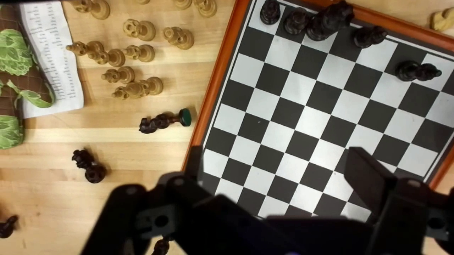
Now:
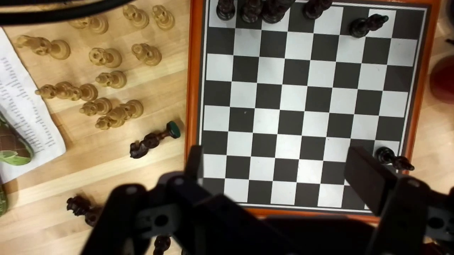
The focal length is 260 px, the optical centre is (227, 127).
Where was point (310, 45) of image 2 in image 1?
[348, 74]
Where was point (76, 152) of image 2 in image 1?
[92, 110]
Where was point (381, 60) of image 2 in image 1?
[420, 112]
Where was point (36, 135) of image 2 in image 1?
[61, 83]
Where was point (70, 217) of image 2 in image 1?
[72, 166]
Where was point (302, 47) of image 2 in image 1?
[338, 74]
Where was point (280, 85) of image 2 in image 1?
[302, 106]
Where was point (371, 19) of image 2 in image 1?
[422, 68]
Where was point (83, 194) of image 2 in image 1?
[89, 150]
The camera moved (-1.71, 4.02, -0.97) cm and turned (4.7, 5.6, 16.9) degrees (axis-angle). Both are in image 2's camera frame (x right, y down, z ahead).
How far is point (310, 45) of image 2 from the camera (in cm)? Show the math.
In image 1: (348, 74)
Lens distortion: small
Corrected for the turn = (348, 74) rotated by (-4.7, -5.6, -16.9) degrees = (301, 70)
Parallax in y = 70 - 45 = 25 px
Pixels from centre = 70 - 127 = -57 px
Depth = (focal length × move down - pixels from centre × move ahead) / parallax = (260 × 4.02 - (-57) × (-0.97)) / 25 = (1045.2 - 55.29) / 25 = 989.91 / 25 = 39.6 cm
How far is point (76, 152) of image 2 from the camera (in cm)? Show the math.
In image 1: (92, 110)
Lens distortion: small
Corrected for the turn = (92, 110) rotated by (-4.7, -5.6, -16.9) degrees = (62, 177)
Parallax in y = 177 - 152 = 25 px
Pixels from centre = 177 - 127 = 50 px
Depth = (focal length × move down - pixels from centre × move ahead) / parallax = (260 × 4.02 - 50 × (-0.97)) / 25 = (1045.2 - (-48.5)) / 25 = 1093.7 / 25 = 43.7 cm
